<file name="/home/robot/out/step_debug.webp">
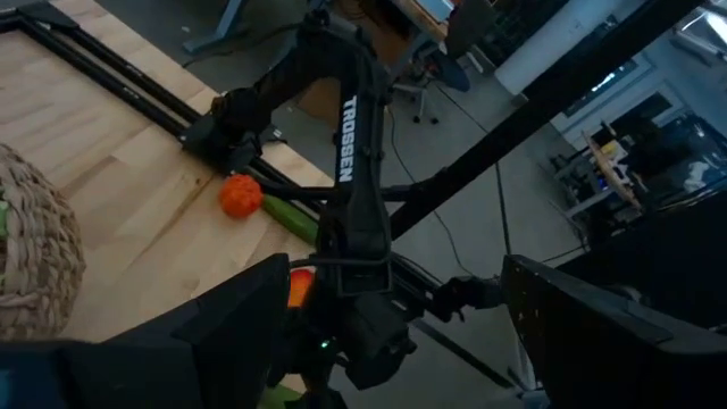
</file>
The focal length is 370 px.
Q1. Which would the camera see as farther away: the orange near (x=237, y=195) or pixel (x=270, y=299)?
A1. The orange near (x=237, y=195).

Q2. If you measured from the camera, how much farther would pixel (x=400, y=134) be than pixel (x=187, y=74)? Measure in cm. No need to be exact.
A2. Around 235 centimetres.

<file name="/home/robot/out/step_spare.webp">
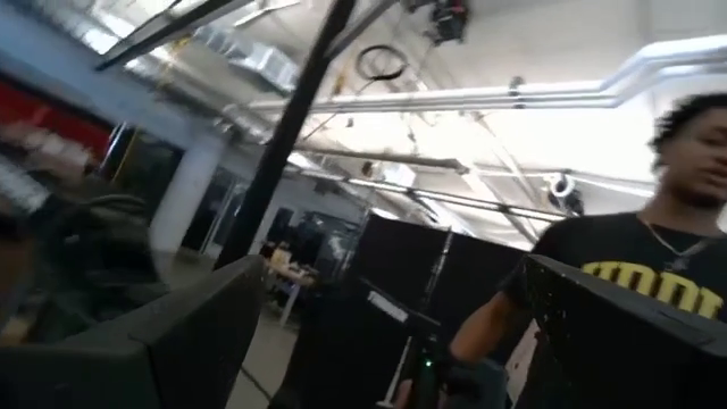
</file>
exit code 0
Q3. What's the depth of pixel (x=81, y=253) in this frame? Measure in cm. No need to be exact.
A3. Around 33 centimetres.

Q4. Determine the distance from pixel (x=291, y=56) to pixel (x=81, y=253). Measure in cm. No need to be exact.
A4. Around 397 centimetres.

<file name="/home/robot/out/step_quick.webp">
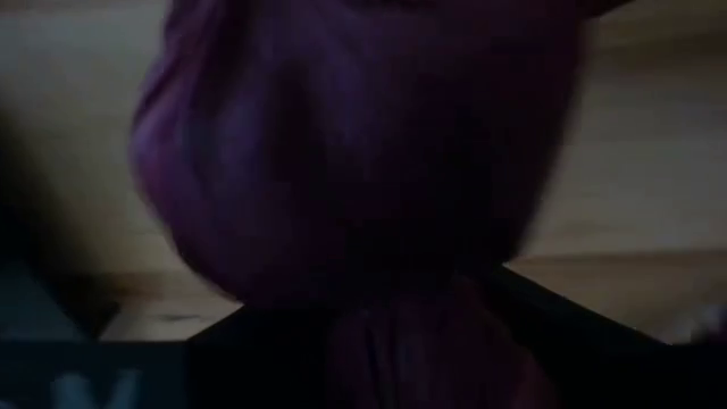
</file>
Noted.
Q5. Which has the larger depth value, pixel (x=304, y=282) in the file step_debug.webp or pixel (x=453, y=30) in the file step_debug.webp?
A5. Pixel (x=453, y=30) in the file step_debug.webp.

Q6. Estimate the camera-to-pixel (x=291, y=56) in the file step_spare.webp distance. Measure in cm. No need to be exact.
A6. Around 389 centimetres.

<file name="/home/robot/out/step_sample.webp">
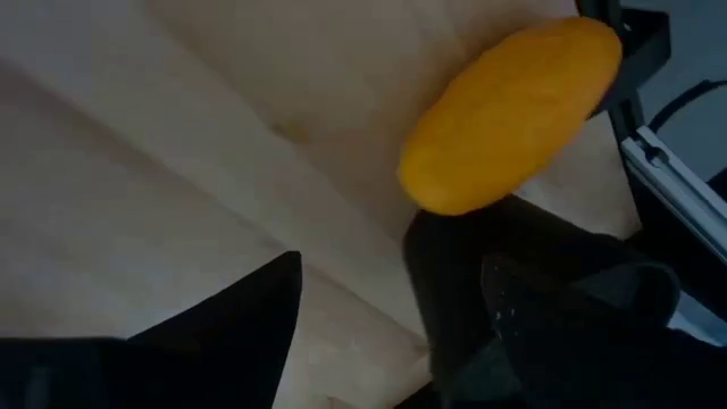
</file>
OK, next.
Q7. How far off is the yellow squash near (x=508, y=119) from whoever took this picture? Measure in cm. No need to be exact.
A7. Around 15 centimetres.

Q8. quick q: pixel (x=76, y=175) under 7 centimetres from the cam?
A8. No.

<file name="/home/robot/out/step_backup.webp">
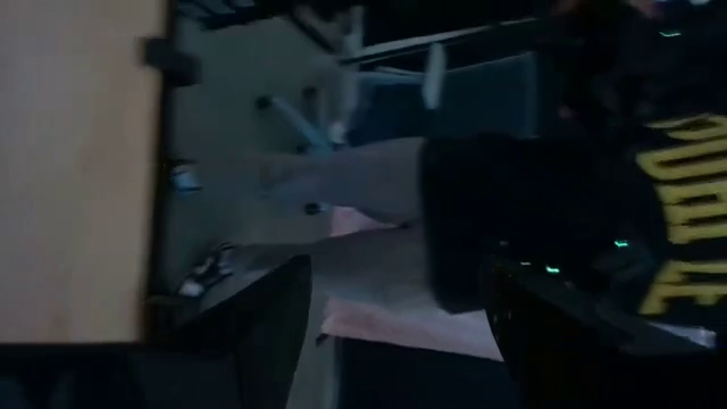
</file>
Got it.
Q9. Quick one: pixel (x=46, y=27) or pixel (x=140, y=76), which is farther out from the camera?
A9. Pixel (x=140, y=76).

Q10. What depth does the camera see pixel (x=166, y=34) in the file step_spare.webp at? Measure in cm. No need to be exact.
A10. Around 268 centimetres.

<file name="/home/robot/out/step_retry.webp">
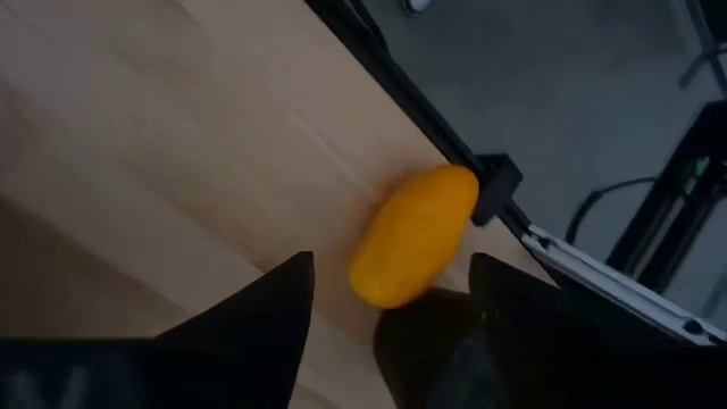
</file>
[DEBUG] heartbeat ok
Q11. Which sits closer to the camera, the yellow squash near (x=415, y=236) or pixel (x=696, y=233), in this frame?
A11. The yellow squash near (x=415, y=236).

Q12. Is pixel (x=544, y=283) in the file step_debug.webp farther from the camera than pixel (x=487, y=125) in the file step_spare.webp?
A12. No.

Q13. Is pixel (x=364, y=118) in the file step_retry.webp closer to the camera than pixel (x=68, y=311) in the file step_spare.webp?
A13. Yes.

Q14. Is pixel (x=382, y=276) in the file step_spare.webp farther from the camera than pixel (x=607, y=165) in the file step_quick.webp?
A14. Yes.

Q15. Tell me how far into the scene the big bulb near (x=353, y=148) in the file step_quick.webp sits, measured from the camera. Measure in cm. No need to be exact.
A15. Around 9 centimetres.

